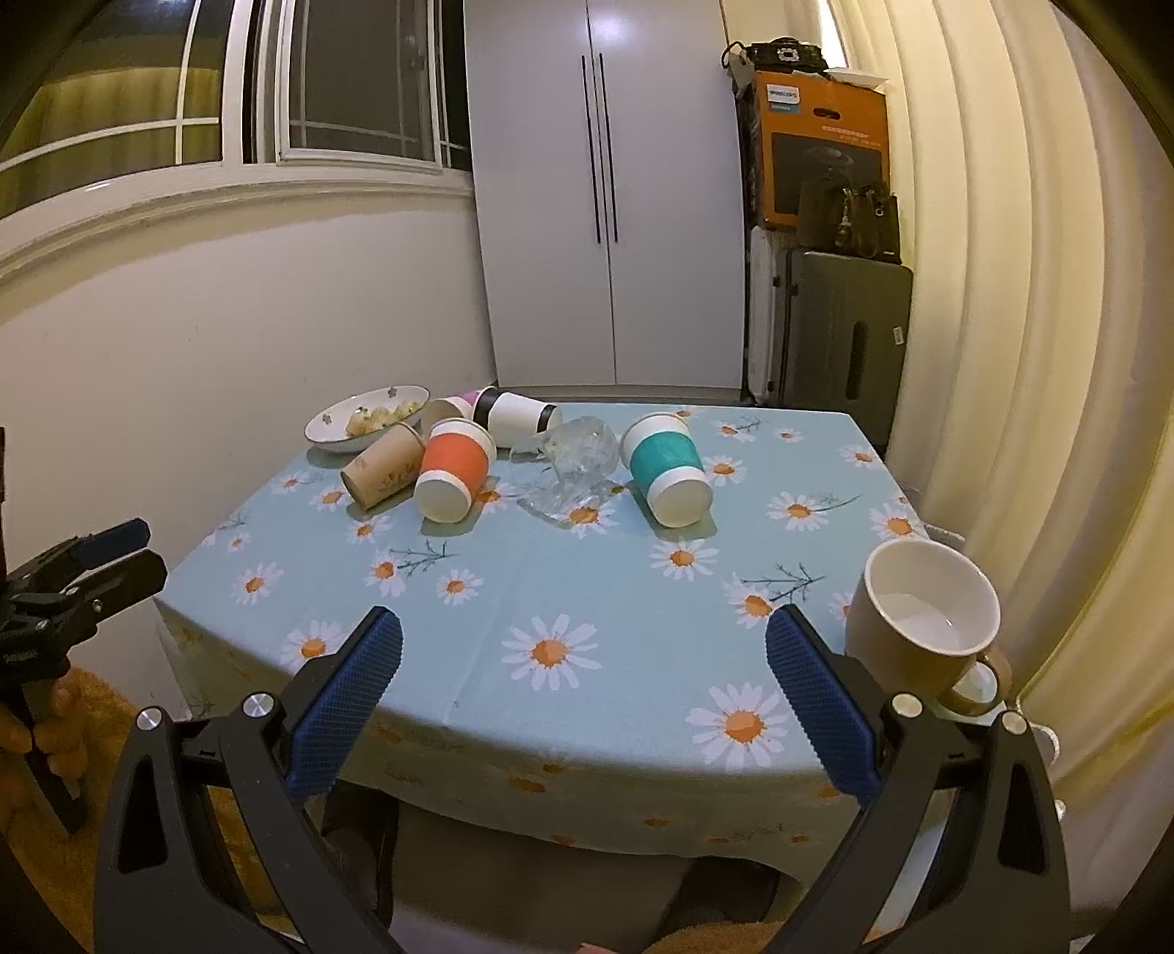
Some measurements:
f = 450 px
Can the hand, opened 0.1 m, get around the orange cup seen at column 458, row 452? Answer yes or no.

yes

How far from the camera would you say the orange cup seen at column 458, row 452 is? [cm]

42.4 cm

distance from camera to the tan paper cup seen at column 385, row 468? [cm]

44.1 cm

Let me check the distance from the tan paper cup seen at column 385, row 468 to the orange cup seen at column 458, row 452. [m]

0.089 m

